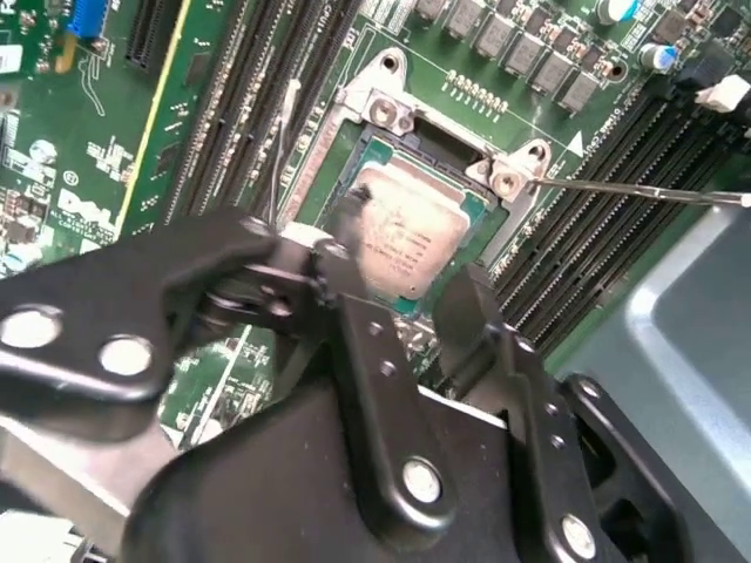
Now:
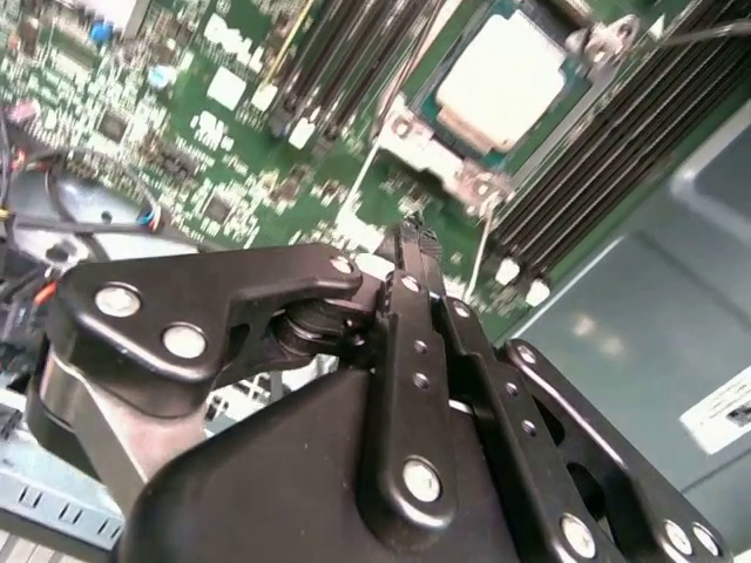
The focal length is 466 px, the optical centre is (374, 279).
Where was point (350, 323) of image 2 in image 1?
moved
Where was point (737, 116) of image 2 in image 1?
[697, 229]
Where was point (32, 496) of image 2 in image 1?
out of view
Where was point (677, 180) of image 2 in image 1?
[634, 304]
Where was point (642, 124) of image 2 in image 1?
[579, 249]
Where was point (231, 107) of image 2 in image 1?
hidden
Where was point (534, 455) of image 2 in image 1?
on the gripper
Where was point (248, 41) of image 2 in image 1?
[110, 211]
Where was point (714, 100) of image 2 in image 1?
[663, 216]
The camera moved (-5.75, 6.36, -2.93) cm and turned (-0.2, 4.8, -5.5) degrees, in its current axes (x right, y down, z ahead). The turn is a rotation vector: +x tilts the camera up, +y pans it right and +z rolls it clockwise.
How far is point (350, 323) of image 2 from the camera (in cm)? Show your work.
Match in image 1: it moved, so can't triangulate
Depth ≈ 11.5 cm
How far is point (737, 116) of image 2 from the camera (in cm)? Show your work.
Match in image 1: (697, 229)
Lens distortion: small
Corrected for the turn = (697, 229) rotated by (0.2, -4.8, 5.5) degrees = (646, 258)
Shift in y = 258 - 116 = 142 px
Pixels from centre = 258 - 279 = -21 px
Depth = (focal length × move down - pixels from centre × move ahead) / shift = (466 × 6.36 - (-21) × (-2.93)) / 142 = (2963.76 - 61.53) / 142 = 2902.23 / 142 = 20.4 cm
